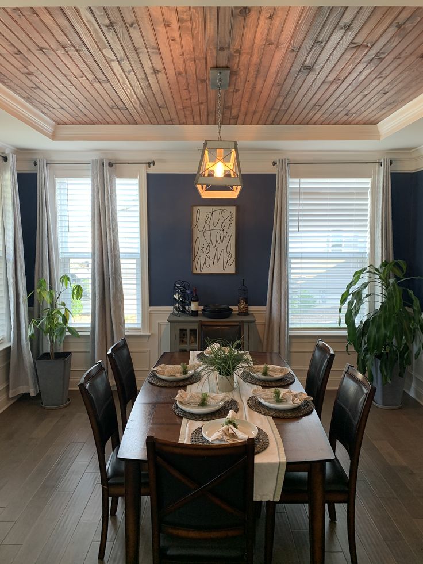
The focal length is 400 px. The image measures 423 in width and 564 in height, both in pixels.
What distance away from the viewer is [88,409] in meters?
1.92

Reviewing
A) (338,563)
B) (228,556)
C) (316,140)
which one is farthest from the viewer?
(316,140)

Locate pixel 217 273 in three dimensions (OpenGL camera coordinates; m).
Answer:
(0.07, 0.09, -4.36)

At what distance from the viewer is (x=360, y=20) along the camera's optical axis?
6.21 ft

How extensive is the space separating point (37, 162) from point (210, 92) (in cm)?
223

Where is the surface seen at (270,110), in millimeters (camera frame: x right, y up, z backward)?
(483, 1409, -3254)

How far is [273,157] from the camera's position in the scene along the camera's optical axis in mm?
4250

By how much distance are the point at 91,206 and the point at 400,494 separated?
371 cm

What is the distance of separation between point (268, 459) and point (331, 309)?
123 inches

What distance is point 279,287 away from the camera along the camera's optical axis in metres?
4.21

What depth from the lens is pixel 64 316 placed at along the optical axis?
389 cm

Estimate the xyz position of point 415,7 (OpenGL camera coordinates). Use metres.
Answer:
(0.90, 1.21, -1.75)

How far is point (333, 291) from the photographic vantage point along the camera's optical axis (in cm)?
445

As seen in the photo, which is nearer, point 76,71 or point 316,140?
point 76,71

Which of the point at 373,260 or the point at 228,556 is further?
the point at 373,260

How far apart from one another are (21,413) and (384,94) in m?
4.12

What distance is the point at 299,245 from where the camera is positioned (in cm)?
441

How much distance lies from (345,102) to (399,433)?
275cm

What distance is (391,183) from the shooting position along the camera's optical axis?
4.30 m

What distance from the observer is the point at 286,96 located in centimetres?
293

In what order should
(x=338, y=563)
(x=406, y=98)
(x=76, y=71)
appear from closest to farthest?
(x=338, y=563) < (x=76, y=71) < (x=406, y=98)

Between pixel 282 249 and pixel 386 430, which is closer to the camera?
pixel 386 430

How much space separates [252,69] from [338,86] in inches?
27.3
